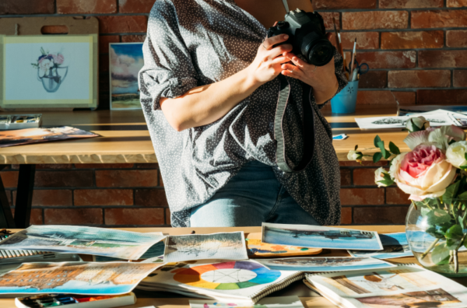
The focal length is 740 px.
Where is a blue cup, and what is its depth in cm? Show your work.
Location: (345, 99)
Edge pixels: (335, 113), (357, 80)
Size in the image = √((357 − 335)² + (113 − 80)²) = 40 px
Actual size ≈ 13.7 cm
Distance from the camera = focal length × actual size ÷ size in the image = 740 × 13.7 ÷ 40 = 253.4 cm
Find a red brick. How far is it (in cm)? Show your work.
Location: (375, 19)
Edge pixels: (342, 20), (408, 19)
Size in the image = √((408 − 342)² + (20 − 19)²) = 66 px
Actual size ≈ 24.5 cm
Distance from the camera = focal length × actual size ÷ size in the image = 740 × 24.5 ÷ 66 = 274.7 cm
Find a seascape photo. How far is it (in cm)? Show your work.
Location: (324, 264)
Edge pixels: (258, 261), (391, 264)
Size in the image = √((391 − 258)² + (264 − 261)²) = 133 px
Actual size ≈ 25.3 cm
Distance from the camera = focal length × actual size ÷ size in the image = 740 × 25.3 ÷ 133 = 140.8 cm
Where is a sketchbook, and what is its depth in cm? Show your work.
Location: (219, 280)
Edge pixels: (142, 280), (303, 277)
Size in the image = √((303 − 142)² + (280 − 277)²) = 161 px
Actual size ≈ 29.1 cm
Distance from the camera = focal length × actual size ÷ size in the image = 740 × 29.1 ÷ 161 = 133.8 cm
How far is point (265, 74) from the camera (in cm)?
171.4
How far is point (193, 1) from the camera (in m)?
1.860
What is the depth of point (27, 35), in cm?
278.3
